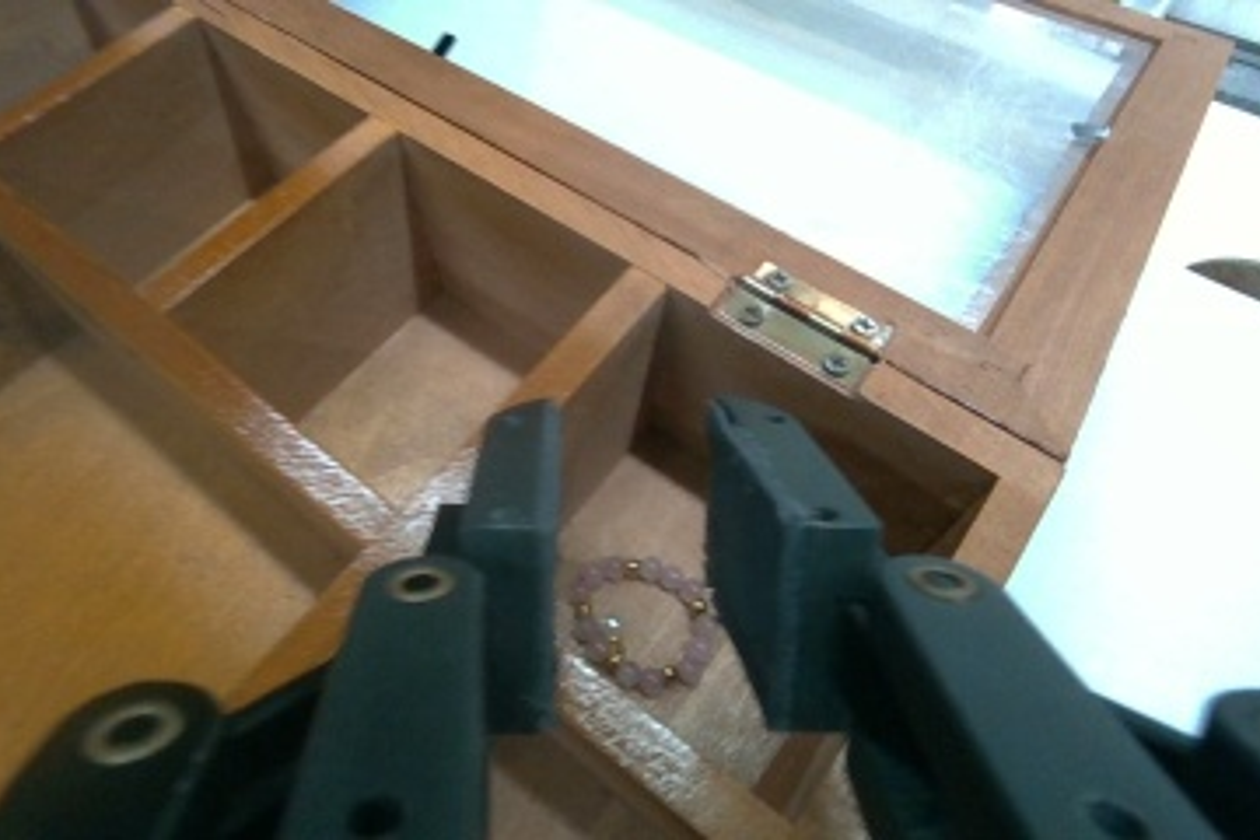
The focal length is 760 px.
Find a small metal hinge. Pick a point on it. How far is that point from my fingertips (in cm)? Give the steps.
Where the fingertips would meet: at (625, 477), depth: about 11.2 cm
Small metal hinge: at (799, 323), depth: about 12.3 cm
Ahead = object depth - fingertip depth = 12.3 - 11.2 = 1.1 cm
Right of the fingertips: about 2.9 cm
Down from the fingertips: about -2.4 cm
Straight-line distance = sqrt(ahead^2 + right^2 + down^2) = sqrt(1.1^2 + 2.9^2 + (-2.4)^2) = 3.9 cm
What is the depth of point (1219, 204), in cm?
22.1
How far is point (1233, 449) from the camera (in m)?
0.164
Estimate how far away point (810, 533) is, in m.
0.072
